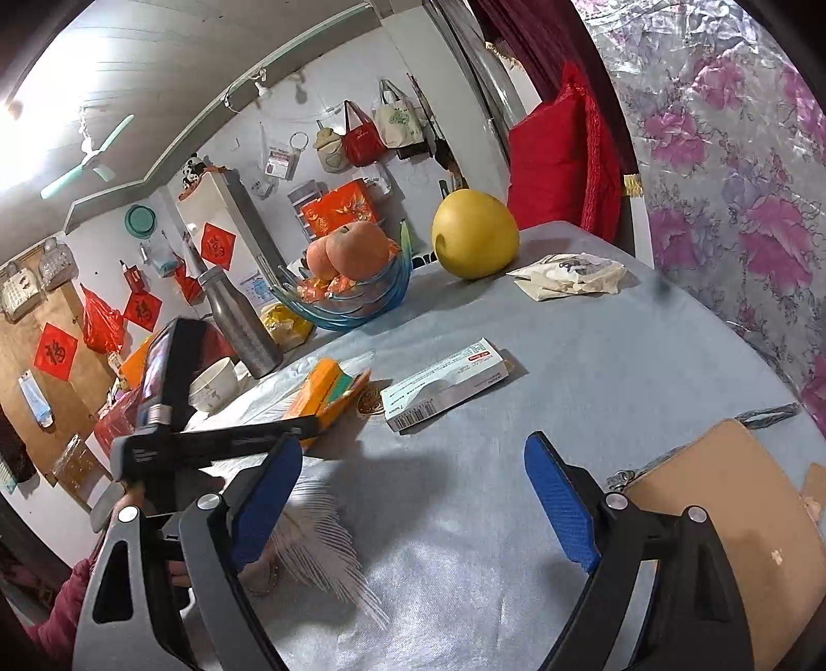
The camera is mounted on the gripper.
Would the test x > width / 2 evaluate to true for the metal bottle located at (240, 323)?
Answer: no
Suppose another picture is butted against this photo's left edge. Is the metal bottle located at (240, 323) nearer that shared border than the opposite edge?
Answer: yes
